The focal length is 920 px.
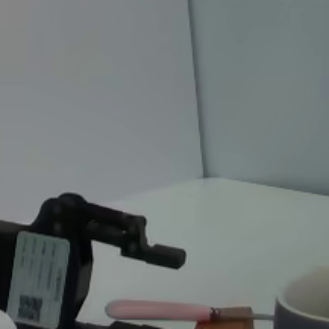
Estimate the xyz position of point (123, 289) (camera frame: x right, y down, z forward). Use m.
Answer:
(-0.030, 0.093, 0.691)

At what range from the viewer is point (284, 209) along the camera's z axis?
2.883 feet

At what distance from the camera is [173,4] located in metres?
1.02

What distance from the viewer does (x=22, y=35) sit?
937 millimetres

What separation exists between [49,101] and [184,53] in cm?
17.3

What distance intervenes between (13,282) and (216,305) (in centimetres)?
17.5

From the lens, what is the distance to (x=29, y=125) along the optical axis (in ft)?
3.13

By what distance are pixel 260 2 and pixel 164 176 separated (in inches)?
9.16

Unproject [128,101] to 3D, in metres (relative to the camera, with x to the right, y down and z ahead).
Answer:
(-0.040, -0.070, 1.011)

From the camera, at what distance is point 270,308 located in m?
0.61

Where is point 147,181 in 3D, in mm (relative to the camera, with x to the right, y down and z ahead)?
(-19, 19, 1040)

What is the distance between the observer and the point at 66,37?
96.3 cm

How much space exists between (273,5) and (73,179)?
0.28 meters

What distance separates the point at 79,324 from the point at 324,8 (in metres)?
0.47

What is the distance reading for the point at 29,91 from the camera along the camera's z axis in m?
0.95

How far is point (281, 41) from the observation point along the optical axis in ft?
3.06

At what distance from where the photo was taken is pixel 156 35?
102.0 centimetres

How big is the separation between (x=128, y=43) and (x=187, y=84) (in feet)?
0.30
